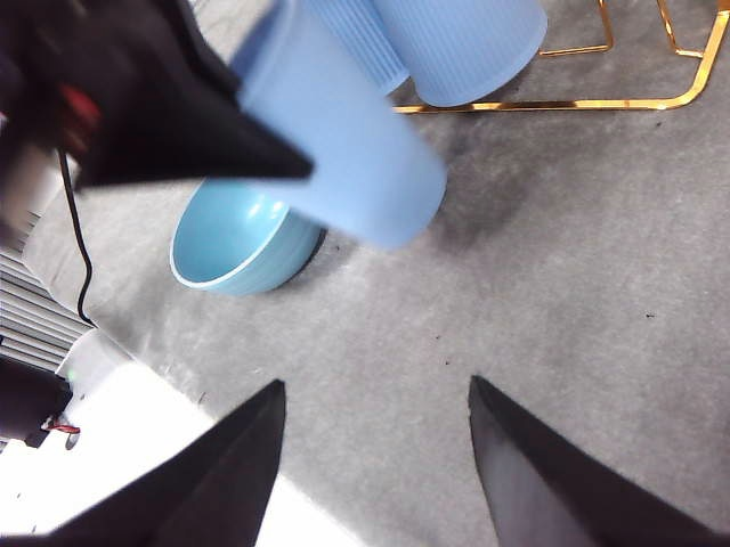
Of the cupboard at column 639, row 103 and pixel column 370, row 217, the shallower in depth is pixel column 370, row 217.
Pixel column 423, row 37 and the cupboard at column 639, row 103 are 4.7 in apart.
The range from the camera to the bowl at column 241, row 244 is 16.0 in.
When pixel column 349, row 181 and pixel column 427, row 473 are compared by distance to the camera, the closer is pixel column 349, row 181.
The real-world distance between the bowl at column 241, row 244 and pixel column 587, row 413 is approximately 11.1 in.
The 3D distance between pixel column 378, row 210 and pixel column 370, row 217 comes to 0.2 in.
From the camera's viewpoint, the farther of pixel column 332, row 161 and pixel column 423, row 37 is pixel column 423, row 37.
Relative to the camera, pixel column 587, row 413 sits at a depth of 8.8 in.
